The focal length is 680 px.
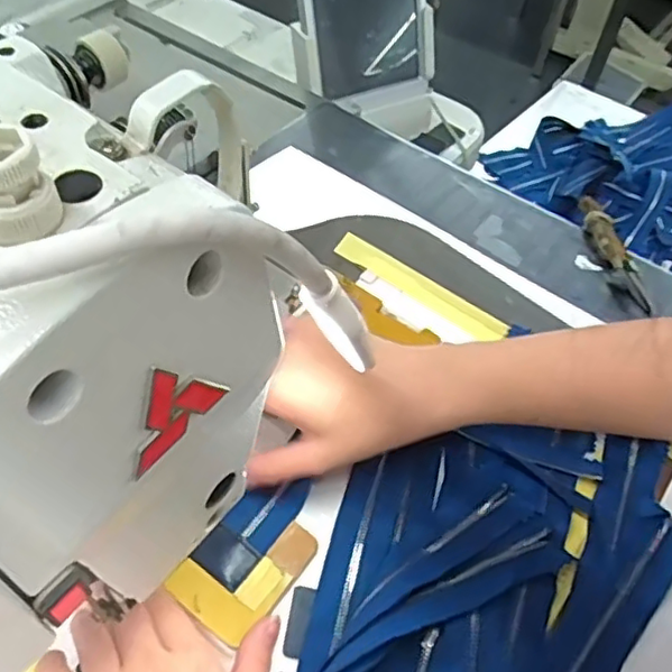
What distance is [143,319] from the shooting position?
16.9 cm

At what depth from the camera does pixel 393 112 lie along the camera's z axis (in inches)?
30.89

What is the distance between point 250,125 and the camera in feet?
2.24

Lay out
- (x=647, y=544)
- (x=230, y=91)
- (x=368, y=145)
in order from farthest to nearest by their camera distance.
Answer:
(x=230, y=91), (x=368, y=145), (x=647, y=544)

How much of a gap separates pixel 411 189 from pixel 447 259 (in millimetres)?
83

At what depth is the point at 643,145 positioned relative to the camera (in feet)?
3.19

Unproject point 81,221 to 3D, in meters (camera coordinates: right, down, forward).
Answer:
(-0.063, -0.028, 0.164)

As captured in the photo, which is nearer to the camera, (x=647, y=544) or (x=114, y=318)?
(x=114, y=318)

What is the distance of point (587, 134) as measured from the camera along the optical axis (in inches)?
40.88

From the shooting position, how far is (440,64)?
92.05 inches

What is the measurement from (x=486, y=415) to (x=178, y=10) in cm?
88.7

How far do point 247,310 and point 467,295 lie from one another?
1.056 feet

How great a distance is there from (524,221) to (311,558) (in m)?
0.32

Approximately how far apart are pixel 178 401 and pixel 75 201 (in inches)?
2.50

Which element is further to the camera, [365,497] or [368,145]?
[368,145]

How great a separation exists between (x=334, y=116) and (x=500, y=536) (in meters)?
0.41

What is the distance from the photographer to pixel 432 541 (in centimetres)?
38.8

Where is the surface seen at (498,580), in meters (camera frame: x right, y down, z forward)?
(0.086, 0.129, 0.370)

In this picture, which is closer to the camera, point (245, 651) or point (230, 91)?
point (245, 651)

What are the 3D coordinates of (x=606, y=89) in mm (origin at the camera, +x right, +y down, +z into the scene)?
(887, -814, 2259)

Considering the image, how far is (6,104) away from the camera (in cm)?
18.8

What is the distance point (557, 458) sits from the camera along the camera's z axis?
41.8 cm

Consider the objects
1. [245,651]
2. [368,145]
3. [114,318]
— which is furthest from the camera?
[368,145]
